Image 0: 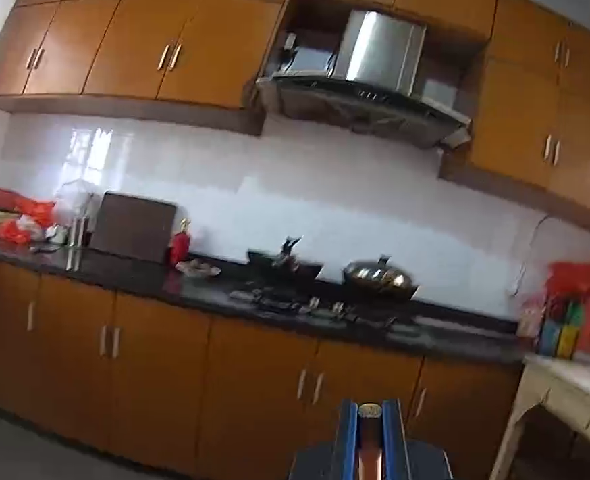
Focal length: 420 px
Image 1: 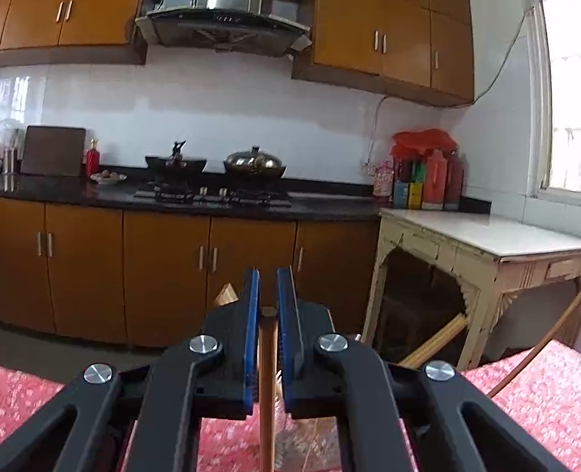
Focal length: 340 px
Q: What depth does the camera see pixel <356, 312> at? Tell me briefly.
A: 168 cm, roughly.
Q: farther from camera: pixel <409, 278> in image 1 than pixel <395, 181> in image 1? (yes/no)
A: No
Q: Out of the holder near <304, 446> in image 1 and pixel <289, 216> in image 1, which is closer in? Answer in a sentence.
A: That would be the holder near <304, 446> in image 1.
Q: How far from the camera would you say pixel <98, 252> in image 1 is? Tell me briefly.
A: Around 129 cm.
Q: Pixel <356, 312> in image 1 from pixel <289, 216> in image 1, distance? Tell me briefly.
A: Straight line: 62 cm.
